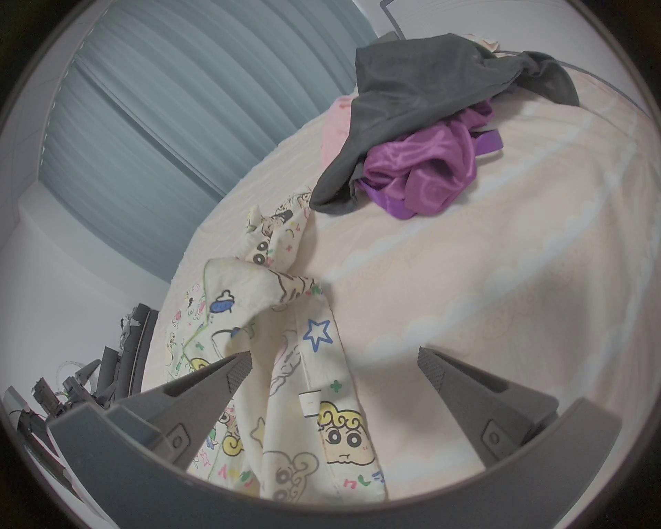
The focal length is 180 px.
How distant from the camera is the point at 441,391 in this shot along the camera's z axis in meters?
0.062

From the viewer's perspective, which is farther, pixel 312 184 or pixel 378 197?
pixel 312 184

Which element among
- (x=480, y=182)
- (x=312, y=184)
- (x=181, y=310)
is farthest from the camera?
(x=181, y=310)

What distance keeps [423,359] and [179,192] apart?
6.070 feet

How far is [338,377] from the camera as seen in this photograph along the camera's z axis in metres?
0.109

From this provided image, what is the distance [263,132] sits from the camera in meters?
1.058

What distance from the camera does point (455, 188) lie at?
0.352 ft

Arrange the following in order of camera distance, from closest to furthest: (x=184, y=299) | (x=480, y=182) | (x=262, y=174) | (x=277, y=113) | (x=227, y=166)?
(x=480, y=182)
(x=184, y=299)
(x=262, y=174)
(x=277, y=113)
(x=227, y=166)

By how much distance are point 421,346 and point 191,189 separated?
5.834 feet

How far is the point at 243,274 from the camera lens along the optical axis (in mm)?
122

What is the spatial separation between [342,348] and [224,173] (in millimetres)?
1575

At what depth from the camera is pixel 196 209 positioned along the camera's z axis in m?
1.333

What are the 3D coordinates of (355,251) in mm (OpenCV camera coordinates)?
(23, -11, 158)

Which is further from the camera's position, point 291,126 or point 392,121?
point 291,126

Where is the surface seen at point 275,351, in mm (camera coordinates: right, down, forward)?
(-44, 71, 135)

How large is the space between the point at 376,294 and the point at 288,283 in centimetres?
6.6

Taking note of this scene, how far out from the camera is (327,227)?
0.198 metres

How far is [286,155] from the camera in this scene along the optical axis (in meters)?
0.578

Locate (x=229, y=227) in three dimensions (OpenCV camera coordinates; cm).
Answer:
(-29.7, -11.0, 48.2)

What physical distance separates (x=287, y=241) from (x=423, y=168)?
14.0 centimetres

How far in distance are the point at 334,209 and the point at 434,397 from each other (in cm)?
18.0

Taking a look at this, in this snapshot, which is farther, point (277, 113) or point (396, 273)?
point (277, 113)

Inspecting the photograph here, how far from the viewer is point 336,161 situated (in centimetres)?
15.8
